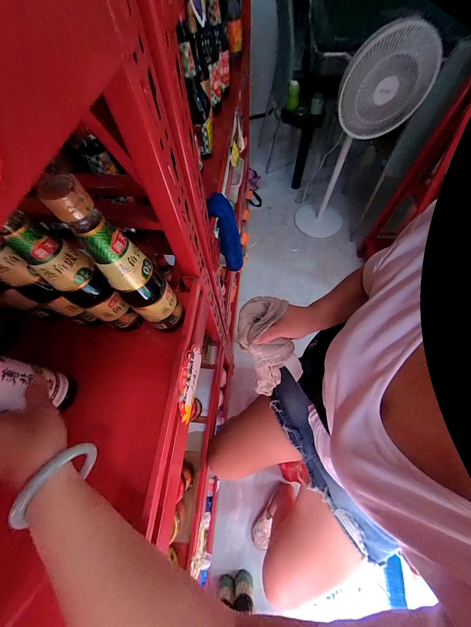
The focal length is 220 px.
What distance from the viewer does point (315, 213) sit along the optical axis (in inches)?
67.04

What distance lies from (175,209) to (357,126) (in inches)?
49.90

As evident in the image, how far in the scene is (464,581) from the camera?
139mm

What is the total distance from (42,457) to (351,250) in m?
1.87

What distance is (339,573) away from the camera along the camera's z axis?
1.529 feet

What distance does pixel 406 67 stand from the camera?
2.985 ft

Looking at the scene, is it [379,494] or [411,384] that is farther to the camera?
[411,384]

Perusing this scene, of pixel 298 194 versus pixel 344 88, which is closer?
pixel 344 88

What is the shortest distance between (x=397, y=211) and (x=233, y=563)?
189.9cm

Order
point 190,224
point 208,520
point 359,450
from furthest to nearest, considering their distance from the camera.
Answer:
point 208,520
point 190,224
point 359,450

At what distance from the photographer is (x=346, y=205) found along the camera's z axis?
5.845 ft

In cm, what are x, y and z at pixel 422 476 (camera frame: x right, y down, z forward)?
(15.1, 13.2, 18.0)

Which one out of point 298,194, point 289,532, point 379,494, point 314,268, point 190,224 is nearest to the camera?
point 379,494

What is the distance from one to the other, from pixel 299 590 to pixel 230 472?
0.25 m

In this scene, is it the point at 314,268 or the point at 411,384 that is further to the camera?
the point at 314,268

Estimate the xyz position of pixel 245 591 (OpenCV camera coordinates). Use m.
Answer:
(0.035, 0.968, 0.773)

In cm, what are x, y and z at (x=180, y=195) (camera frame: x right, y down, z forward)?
(-6.8, -14.5, 27.3)

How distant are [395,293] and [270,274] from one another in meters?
1.27

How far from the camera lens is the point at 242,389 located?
43.59 inches

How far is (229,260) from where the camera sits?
1.827 feet

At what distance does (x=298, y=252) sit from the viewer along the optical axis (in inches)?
62.18

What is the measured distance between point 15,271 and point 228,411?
3.088ft

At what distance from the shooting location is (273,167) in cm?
198.5
